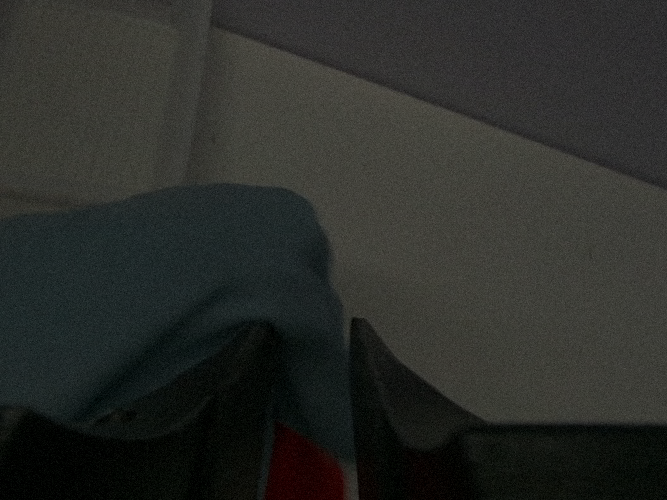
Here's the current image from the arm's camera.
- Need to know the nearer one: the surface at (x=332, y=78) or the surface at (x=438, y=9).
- The surface at (x=438, y=9)
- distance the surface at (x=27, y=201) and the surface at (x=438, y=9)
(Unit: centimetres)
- 51.9 centimetres
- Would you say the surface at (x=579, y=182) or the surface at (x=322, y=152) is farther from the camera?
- The surface at (x=579, y=182)
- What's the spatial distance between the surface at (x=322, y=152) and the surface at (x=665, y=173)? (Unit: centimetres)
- 56.7 centimetres
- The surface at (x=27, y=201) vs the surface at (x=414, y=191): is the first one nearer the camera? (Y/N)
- Y
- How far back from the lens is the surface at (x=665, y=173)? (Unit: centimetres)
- 80.3 centimetres
